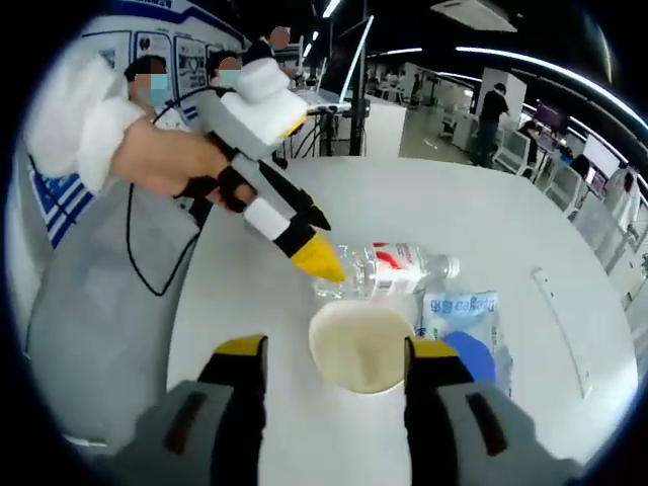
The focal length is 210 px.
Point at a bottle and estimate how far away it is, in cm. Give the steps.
Pixel: (381, 268)
Opposite edges: (385, 243), (387, 294)
Span in the image = √((387 − 385)² + (294 − 243)²) = 51 px
Real span ≈ 5.4 cm
Depth = focal length × real span / span in the image = 210 × 5.4 / 51 = 22.2 cm
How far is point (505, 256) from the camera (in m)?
0.29
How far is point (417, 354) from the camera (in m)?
0.09
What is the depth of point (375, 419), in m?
0.14
